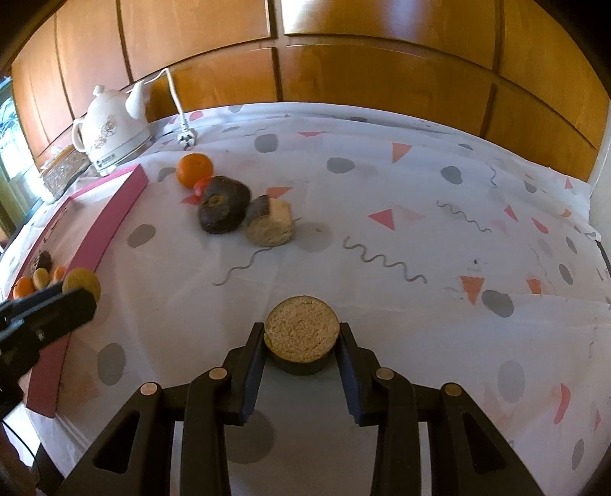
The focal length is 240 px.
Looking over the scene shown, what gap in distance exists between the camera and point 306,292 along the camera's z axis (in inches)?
5.79

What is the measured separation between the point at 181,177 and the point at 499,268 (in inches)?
12.38

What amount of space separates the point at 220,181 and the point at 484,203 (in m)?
0.279

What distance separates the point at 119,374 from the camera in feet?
0.349

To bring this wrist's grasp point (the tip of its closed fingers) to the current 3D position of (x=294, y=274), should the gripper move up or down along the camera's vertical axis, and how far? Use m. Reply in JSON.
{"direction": "up", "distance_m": 0.031}

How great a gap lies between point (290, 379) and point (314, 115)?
392 mm

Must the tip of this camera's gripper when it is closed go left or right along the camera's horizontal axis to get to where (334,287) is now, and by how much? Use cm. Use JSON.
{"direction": "right", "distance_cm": 2.1}

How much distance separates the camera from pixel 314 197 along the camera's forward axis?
0.680 feet

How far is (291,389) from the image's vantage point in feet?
0.358

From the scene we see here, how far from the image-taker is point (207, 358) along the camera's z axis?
0.390 feet

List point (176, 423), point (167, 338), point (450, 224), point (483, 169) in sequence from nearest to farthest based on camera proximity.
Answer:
1. point (176, 423)
2. point (167, 338)
3. point (450, 224)
4. point (483, 169)

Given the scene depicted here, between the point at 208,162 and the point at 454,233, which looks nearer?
the point at 454,233

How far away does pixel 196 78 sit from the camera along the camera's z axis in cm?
32.5

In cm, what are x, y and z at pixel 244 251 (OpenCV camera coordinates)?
(-4.0, -1.1, 16.9)

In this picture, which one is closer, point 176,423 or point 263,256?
point 176,423

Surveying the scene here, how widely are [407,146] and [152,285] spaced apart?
28.8 centimetres

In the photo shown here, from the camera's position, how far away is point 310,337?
0.340ft

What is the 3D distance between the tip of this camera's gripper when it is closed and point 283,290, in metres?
0.030

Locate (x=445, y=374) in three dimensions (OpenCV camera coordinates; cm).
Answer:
(8.5, 6.3, 10.6)

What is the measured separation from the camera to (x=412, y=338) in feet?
0.405

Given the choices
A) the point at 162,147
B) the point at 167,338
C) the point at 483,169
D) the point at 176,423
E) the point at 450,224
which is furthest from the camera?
the point at 162,147

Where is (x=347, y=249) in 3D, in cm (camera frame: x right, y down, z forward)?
(3.5, -1.2, 16.9)

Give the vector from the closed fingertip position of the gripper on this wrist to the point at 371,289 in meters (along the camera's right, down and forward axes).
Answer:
(0.045, -0.021, 0.018)

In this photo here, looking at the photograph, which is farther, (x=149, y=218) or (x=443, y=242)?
(x=149, y=218)

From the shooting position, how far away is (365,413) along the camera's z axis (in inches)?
2.45

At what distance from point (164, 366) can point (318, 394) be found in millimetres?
90
